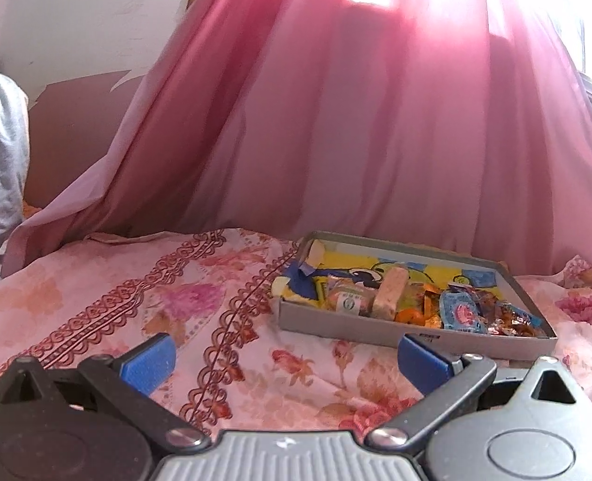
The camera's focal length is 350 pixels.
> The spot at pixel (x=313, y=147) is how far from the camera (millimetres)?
710 millimetres.
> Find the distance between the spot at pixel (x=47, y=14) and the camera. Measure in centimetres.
76.0 centimetres.
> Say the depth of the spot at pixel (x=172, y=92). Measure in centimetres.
52.4 centimetres.
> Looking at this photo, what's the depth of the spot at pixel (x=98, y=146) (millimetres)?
832 millimetres.
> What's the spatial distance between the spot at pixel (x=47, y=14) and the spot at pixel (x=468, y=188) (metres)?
1.368 metres.
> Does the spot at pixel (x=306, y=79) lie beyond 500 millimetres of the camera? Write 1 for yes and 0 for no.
1
